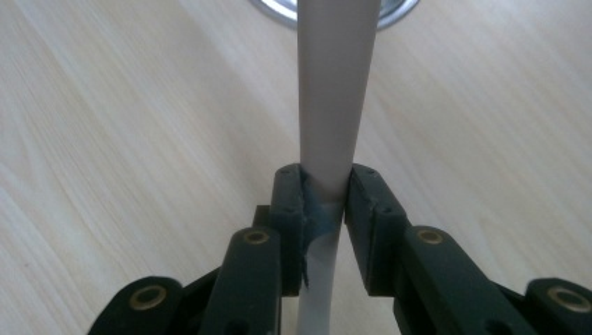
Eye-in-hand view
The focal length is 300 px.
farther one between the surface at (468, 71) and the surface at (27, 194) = surface at (468, 71)
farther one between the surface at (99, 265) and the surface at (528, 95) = surface at (528, 95)
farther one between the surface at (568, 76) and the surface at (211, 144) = surface at (568, 76)
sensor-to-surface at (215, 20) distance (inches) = 7.7
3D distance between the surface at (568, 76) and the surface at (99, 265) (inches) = 12.7
